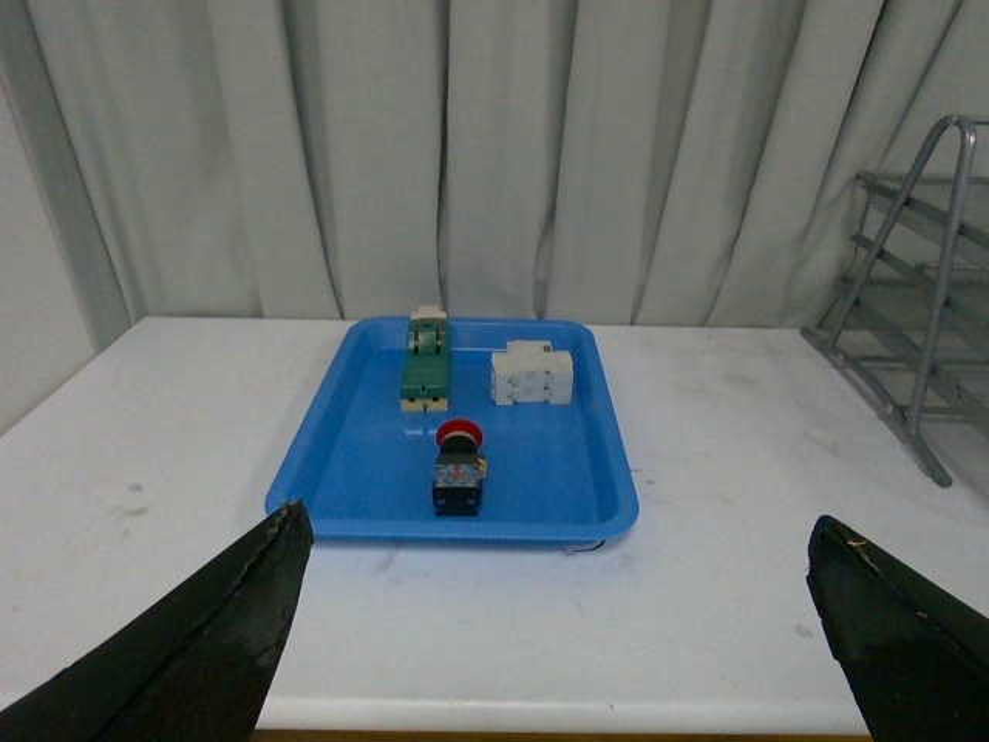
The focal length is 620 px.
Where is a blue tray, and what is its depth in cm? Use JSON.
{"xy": [359, 462], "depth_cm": 51.2}
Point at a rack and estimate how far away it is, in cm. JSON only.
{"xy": [921, 356], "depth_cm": 52.1}
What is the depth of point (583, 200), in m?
0.634
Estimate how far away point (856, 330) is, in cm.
67.3
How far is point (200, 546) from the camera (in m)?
0.434
